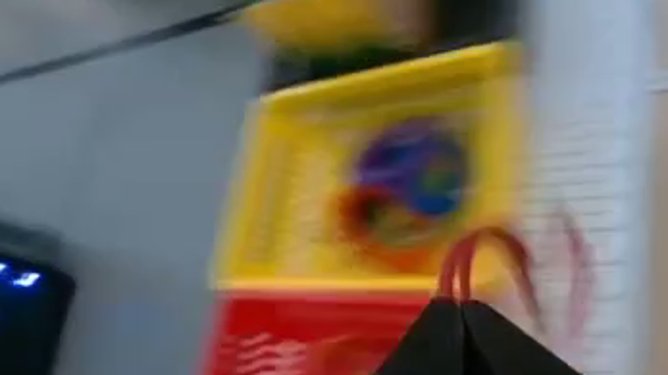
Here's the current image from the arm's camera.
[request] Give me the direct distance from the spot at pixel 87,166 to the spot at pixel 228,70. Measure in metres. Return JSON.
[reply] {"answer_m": 0.809}
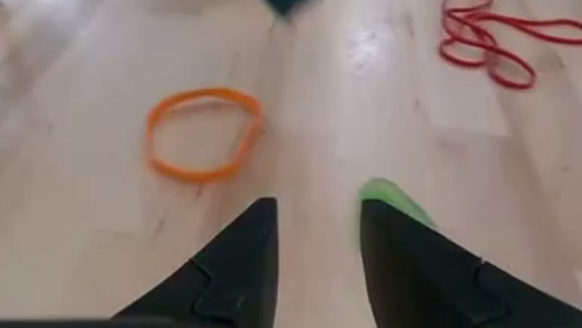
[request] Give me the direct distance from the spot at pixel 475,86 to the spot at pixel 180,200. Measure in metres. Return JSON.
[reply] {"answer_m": 0.180}
